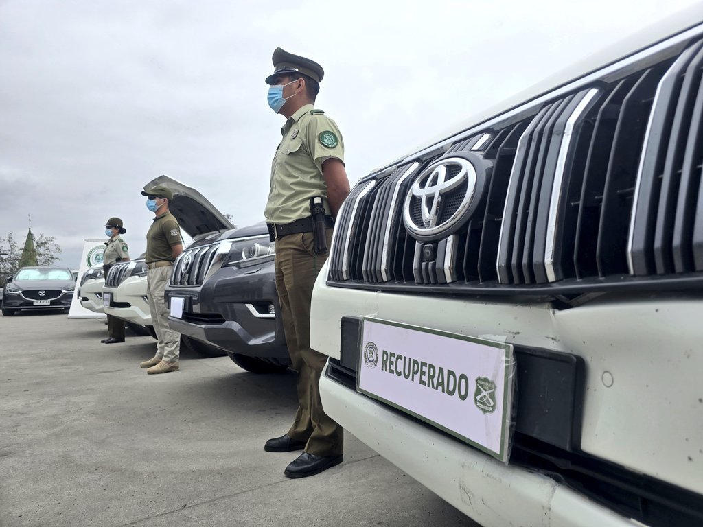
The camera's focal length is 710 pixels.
Question: What is the direct line distance between the khaki cap at (294, 66) and the olive cargo pant at (298, 341)? In meters, please.
Answer: Approximately 1.3 meters.

Question: Estimate, in the real 3D scene, the distance from the distant officer in uniform at (302, 244) to point (657, 291). In meters, please.
Answer: Approximately 1.8 meters.

Question: For this image, determine the depth of the olive cargo pant at (298, 341). In meters, please.
Answer: Depth: 3.2 meters.

Question: What's the distance from my viewpoint to the distant officer in uniform at (302, 244)? In meters, please.
Answer: Roughly 3.2 meters from the viewpoint.

Question: What distance separates the khaki cap at (294, 66) from the camera? In meters, please.
Answer: Approximately 3.5 meters.

Question: Measure point (677, 287) to point (552, 236), straight line. In meters, please.
Answer: Roughly 0.3 meters.

Question: Say the depth of point (677, 287). In meters, please.
Answer: Point (677, 287) sits about 1.6 meters away.

Question: Depth check: is point (310, 256) in front of point (552, 236) from the camera's point of view?
Answer: no

